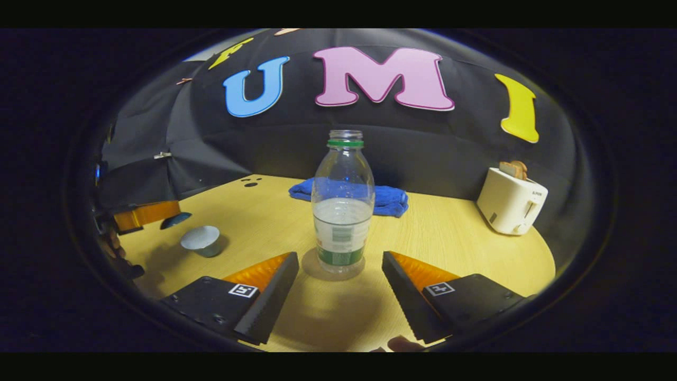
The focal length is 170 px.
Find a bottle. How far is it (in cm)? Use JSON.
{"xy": [342, 206], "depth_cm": 16.8}
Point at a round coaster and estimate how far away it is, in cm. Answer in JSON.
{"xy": [337, 276], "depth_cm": 22.5}
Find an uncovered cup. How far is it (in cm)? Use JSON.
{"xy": [202, 240], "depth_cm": 25.0}
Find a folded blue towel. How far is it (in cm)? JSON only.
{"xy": [389, 198], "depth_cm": 43.7}
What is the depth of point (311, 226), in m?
0.371
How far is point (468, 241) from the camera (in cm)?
27.6
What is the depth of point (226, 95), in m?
0.469
